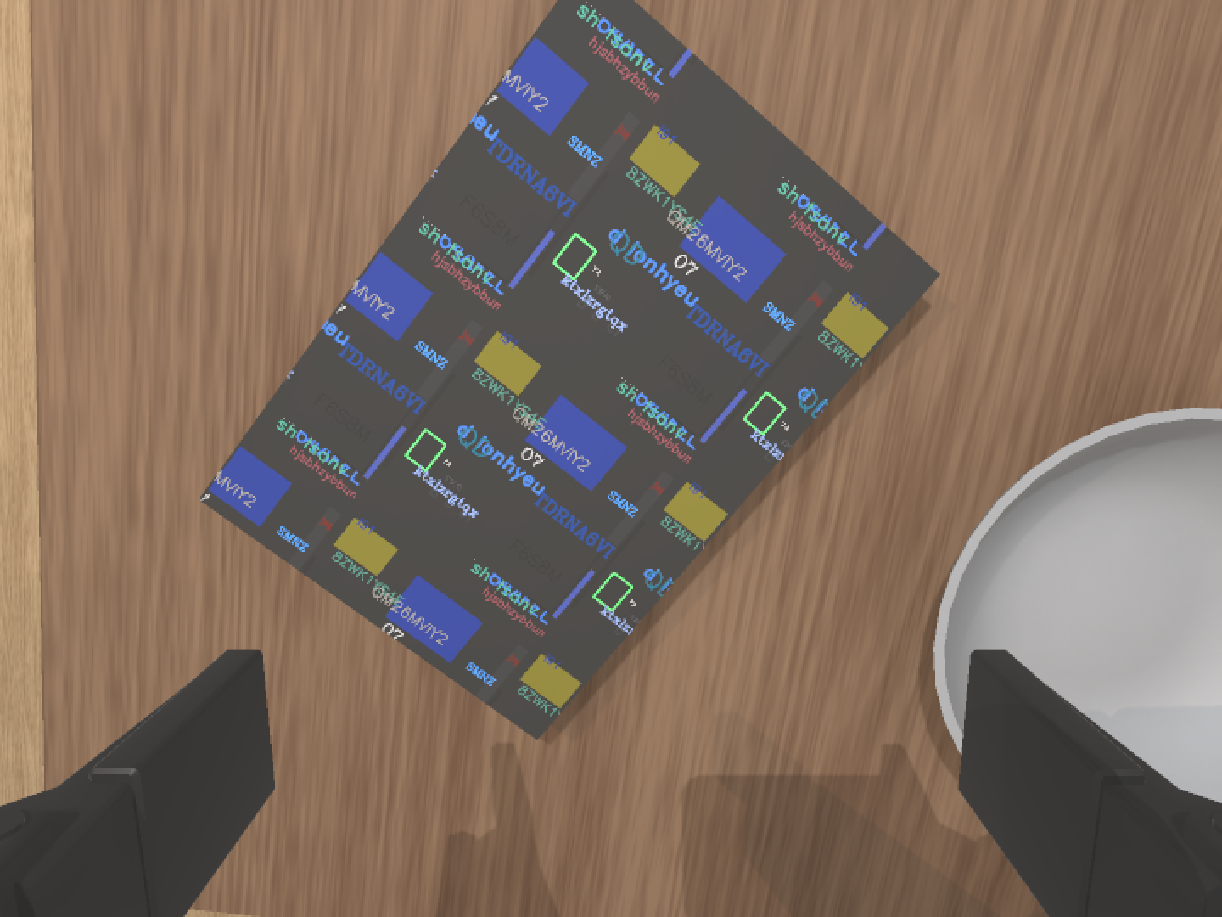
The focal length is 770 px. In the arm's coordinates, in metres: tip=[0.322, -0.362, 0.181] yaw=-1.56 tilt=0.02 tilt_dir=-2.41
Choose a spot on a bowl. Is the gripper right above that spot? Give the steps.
Bowl: at (1107, 590)
Going straight down, the gripper lands at: (610, 515)
Gap right in the image ≈ 0.155 m
Gap up in the image ≈ -0.029 m
Image right, in the arm's axes = (cos(yaw), sin(yaw)) = (cos(-1.56), sin(-1.56)) = (0.011, -1.000)
Image up, in the arm's axes = (-sin(yaw), cos(yaw)) = (1.000, 0.011)
Move = gap right × image right + gap up × image up = 0.155 × (0.011, -1.000) + (-0.029) × (1.000, 0.011) = (-0.027, -0.155) m
Target = tip + move = (0.322, -0.362) + (-0.027, -0.155) = (0.295, -0.517) m
Length of the move = √((-0.027)² + (-0.155)²) = 0.157 m
Lined up (within 0.02 m)? 0.157 ≥ 0.02, so no
